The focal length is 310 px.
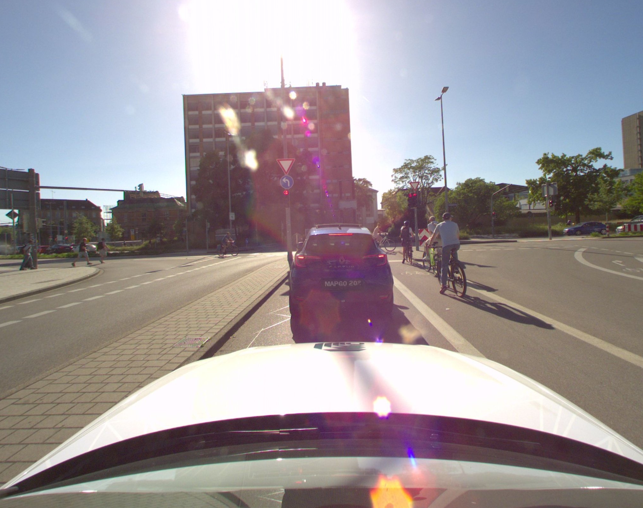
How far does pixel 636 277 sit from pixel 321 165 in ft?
244

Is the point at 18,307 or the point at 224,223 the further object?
the point at 224,223

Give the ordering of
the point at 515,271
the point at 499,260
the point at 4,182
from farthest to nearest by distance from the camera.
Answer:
the point at 4,182
the point at 499,260
the point at 515,271

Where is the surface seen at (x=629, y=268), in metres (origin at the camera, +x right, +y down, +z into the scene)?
(9.69, 0.46, 9.35)

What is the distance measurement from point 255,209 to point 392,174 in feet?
109

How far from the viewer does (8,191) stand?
1908 cm

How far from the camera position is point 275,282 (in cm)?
824

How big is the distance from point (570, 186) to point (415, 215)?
23953 millimetres

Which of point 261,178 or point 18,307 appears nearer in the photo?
point 18,307

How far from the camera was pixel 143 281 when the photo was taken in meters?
10.7

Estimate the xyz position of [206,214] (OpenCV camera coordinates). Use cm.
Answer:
(-1752, -603, 4775)

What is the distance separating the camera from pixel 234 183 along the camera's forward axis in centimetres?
5081

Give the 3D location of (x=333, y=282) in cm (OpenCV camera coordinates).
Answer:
(20, 44, 508)

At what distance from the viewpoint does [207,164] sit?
50.6 m

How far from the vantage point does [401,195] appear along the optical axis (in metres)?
70.6

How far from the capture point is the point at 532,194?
49273 mm

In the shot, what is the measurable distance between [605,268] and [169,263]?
19756 millimetres

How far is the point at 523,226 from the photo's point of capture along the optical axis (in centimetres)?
4295

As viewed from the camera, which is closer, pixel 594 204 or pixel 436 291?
pixel 436 291

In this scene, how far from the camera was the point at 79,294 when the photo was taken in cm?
902

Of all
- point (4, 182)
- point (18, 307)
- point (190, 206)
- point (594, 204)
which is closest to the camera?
point (18, 307)

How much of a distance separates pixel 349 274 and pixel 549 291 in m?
5.08

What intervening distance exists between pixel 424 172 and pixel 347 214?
1851cm
